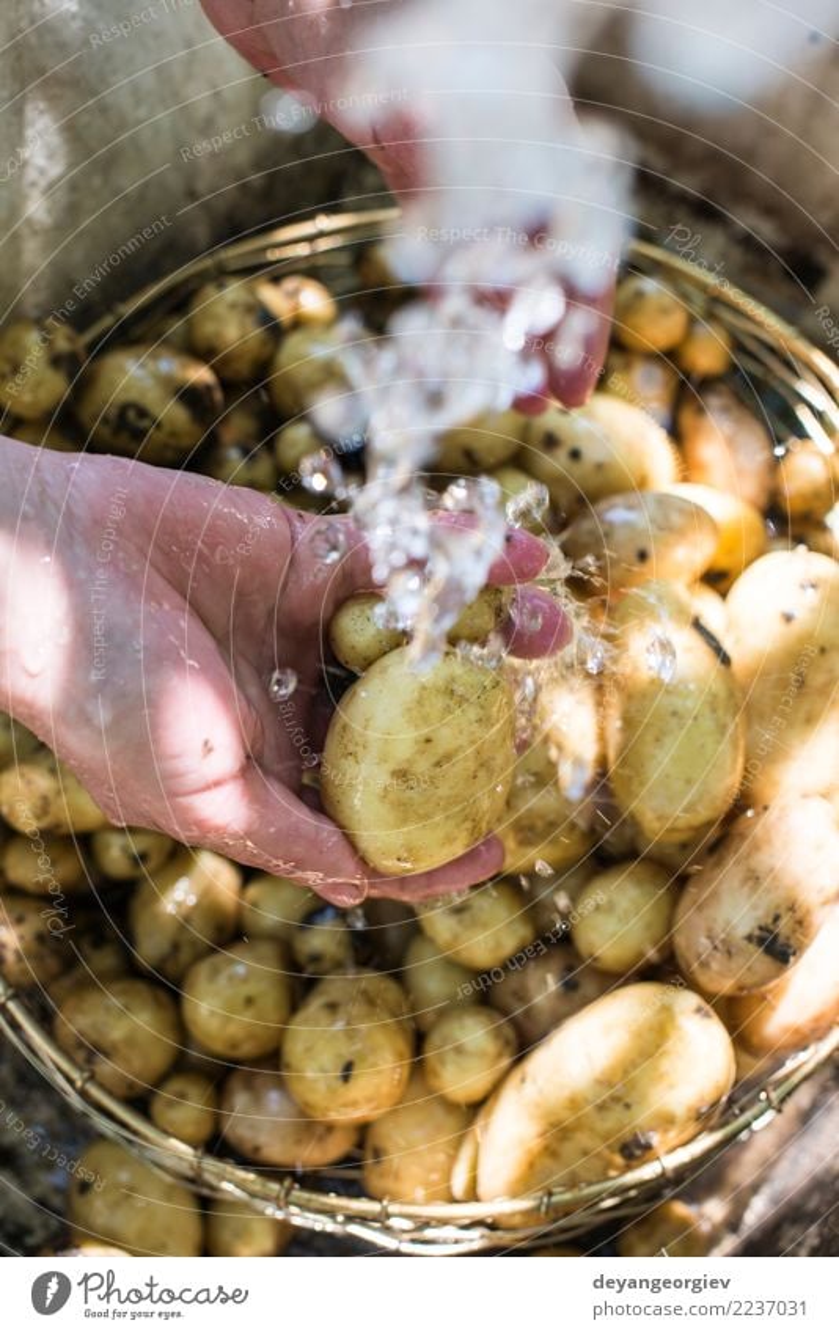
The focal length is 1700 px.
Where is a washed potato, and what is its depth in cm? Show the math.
Pixel: (670, 715)
Endpoints: (657, 583), (682, 835)
Apparent size = sqrt((682 - 657)**2 + (835 - 583)**2) = 253 px
Physical size ~ 8.4 cm
Distance from the camera = focal length * physical size / apparent size = 1700 * 8.4 / 253 = 56.4 cm
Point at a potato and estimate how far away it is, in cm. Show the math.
Pixel: (607, 1092)
Endpoints: (478, 1174), (717, 1020)
Apparent size = sqrt((717 - 478)**2 + (1174 - 1020)**2) = 284 px
Physical size ~ 9.3 cm
Distance from the camera = focal length * physical size / apparent size = 1700 * 9.3 / 284 = 55.7 cm
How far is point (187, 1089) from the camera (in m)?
0.600
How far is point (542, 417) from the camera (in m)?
0.630
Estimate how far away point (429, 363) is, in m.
0.671
